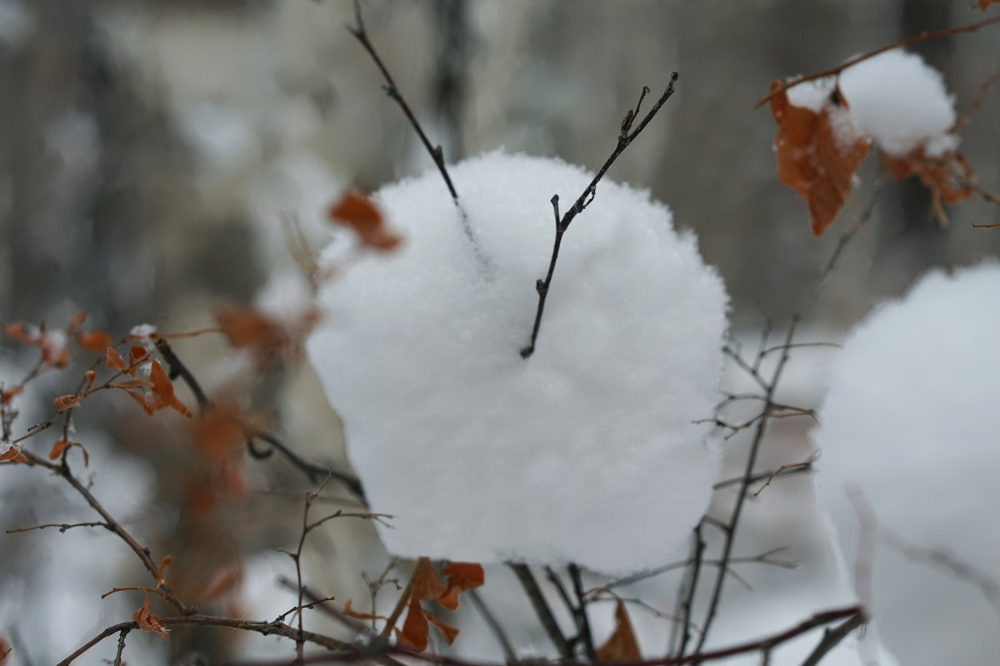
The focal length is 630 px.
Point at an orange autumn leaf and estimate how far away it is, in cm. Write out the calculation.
Location: (815, 156)
Endpoints: (779, 81), (833, 219)
Apparent size = √((833 − 779)² + (219 − 81)²) = 148 px
Physical size ≈ 5.1 cm
Distance = focal length × physical size ÷ apparent size = 630 × 5.1 ÷ 148 = 21.7 cm
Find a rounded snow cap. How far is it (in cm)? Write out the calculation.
Location: (545, 410)
Endpoints: (398, 185), (662, 562)
Apparent size = √((662 − 398)² + (562 − 185)²) = 460 px
Physical size ≈ 14.8 cm
Distance = focal length × physical size ÷ apparent size = 630 × 14.8 ÷ 460 = 20.3 cm
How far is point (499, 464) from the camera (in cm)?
20.4
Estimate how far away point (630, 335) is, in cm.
20.2
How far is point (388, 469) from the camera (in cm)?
21.1
